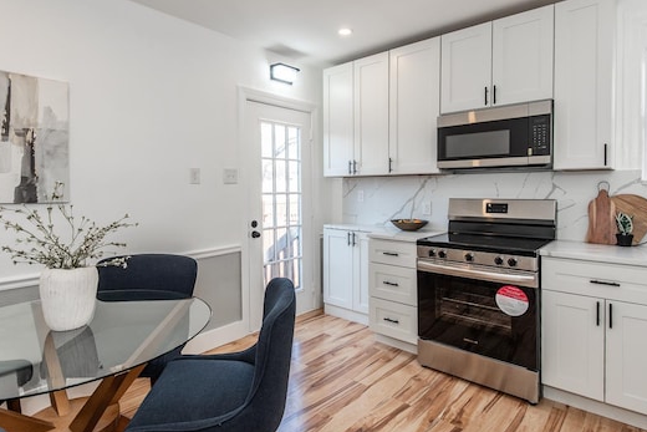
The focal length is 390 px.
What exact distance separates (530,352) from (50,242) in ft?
9.53

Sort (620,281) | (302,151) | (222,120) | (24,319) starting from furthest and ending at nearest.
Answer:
(302,151)
(222,120)
(620,281)
(24,319)

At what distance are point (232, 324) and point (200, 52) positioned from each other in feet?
7.28

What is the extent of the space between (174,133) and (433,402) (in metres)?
2.56

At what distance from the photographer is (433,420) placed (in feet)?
7.25

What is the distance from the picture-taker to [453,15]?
2934mm

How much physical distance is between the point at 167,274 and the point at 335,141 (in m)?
2.18

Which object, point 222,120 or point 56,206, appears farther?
point 222,120

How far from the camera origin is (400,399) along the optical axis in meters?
2.44

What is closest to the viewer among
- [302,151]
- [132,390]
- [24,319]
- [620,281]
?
[24,319]

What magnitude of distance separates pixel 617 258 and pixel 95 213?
3.08 m

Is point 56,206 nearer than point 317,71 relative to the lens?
Yes

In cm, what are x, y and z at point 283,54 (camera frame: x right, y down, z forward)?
(-38, -152, 373)

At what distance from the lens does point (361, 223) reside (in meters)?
4.09

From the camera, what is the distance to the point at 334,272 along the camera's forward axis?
3926 mm

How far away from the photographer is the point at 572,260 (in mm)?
2262

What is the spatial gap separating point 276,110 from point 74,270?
98.9 inches

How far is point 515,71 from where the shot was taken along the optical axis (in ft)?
9.00

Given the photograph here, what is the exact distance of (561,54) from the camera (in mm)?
2557

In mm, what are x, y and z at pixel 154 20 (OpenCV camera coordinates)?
(-1194, -1382, 2821)

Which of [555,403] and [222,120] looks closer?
[555,403]

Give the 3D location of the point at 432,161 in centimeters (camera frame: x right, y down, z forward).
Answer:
(89, -44, 322)

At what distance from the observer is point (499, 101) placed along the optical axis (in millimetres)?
2812
